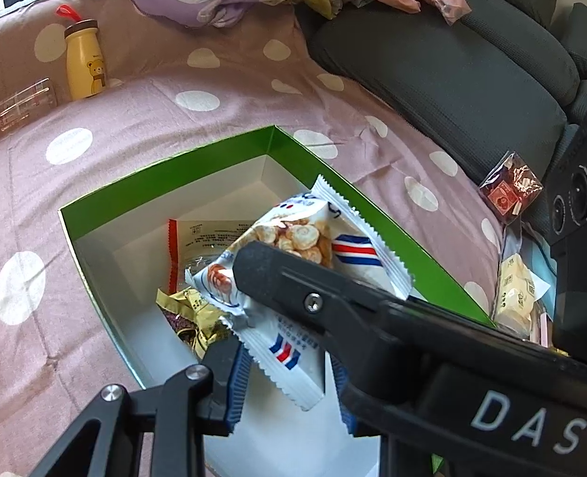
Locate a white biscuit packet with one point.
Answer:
(294,239)

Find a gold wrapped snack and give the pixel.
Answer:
(190, 320)

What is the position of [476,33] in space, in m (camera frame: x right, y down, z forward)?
(0.463, -0.528, 0.480)

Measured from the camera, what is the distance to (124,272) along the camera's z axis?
202 mm

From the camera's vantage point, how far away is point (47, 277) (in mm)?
177

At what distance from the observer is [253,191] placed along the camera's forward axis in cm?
29.5

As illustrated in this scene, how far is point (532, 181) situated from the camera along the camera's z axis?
41.6 centimetres

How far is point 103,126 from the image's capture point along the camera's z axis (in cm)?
29.6

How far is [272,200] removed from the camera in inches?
11.61

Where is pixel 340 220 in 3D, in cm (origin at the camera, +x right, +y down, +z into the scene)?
(1.7, -0.7, 10.3)

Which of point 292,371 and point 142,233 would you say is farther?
point 142,233

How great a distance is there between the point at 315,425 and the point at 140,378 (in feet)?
0.416

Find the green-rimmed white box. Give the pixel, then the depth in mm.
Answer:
(162, 168), 197 mm

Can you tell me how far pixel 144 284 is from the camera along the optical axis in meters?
0.201

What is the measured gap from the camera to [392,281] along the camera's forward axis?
0.319 ft

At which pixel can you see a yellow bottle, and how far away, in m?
[83, 60], 0.298 m

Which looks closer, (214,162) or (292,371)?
(292,371)

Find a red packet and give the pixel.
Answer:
(512, 187)

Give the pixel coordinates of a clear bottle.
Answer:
(19, 109)

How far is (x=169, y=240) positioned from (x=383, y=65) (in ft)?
2.007

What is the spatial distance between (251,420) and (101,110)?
1.376 ft

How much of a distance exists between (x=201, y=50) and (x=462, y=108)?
562 mm

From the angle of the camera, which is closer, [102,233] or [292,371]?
[292,371]
